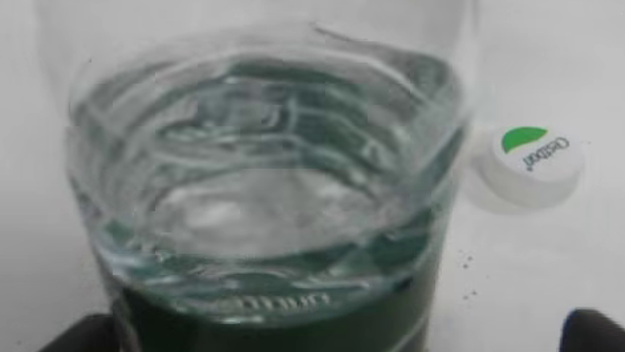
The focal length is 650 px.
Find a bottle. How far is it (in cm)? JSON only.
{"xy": [259, 33], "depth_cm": 30.1}
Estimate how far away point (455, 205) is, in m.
0.218
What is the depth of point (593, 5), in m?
0.330
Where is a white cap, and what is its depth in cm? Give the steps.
Position in the image: (532, 166)
Edges: (485, 153), (577, 179)
Size in pixels = √((577 − 485)² + (179 − 153)²) = 96 px
Real size ≈ 3.0 cm
Depth = focal length × real size / size in pixels = 650 × 3.0 / 96 = 20.3 cm
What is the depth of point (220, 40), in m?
0.297
